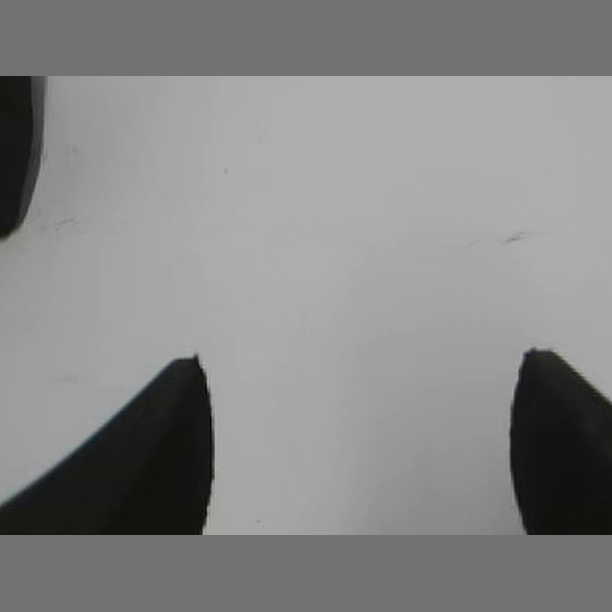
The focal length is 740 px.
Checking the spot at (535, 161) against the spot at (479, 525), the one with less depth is the spot at (479, 525).
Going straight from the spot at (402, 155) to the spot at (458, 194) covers 1.7 inches.
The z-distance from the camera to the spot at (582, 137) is 16.3 inches.
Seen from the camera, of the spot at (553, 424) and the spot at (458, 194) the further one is the spot at (458, 194).
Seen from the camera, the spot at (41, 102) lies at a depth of 18.7 inches.
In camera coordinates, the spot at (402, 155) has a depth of 16.6 inches.
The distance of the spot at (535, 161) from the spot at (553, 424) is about 13.4 inches.
